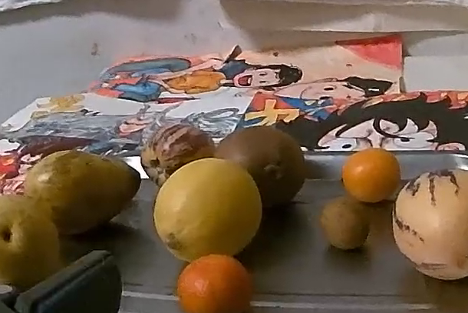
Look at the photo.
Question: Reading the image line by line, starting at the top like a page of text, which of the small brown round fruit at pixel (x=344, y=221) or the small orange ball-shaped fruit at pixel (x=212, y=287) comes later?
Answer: The small orange ball-shaped fruit

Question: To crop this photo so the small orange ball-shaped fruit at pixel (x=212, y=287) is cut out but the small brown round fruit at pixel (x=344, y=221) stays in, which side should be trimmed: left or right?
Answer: Left

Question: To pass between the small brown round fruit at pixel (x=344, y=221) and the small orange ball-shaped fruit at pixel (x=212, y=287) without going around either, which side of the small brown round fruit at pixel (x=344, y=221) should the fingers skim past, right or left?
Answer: Left

